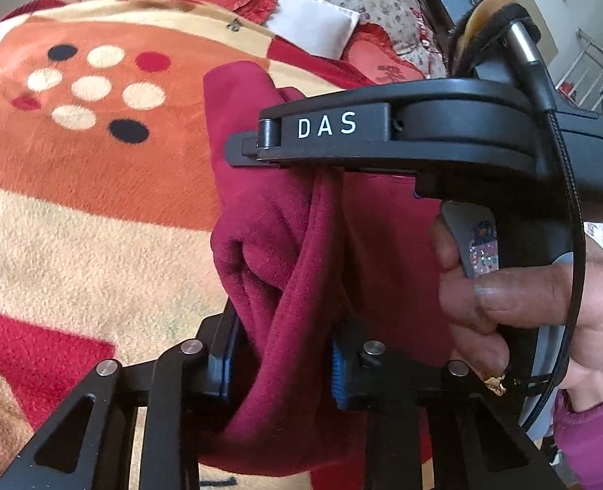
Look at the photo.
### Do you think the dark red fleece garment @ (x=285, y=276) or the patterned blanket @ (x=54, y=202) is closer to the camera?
The dark red fleece garment

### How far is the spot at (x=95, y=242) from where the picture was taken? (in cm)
13.5 cm

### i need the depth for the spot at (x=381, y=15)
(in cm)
72.7 cm

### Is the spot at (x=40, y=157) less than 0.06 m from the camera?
No

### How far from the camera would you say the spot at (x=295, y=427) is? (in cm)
8.5 cm

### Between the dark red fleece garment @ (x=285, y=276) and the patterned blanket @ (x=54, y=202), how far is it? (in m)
0.154 m

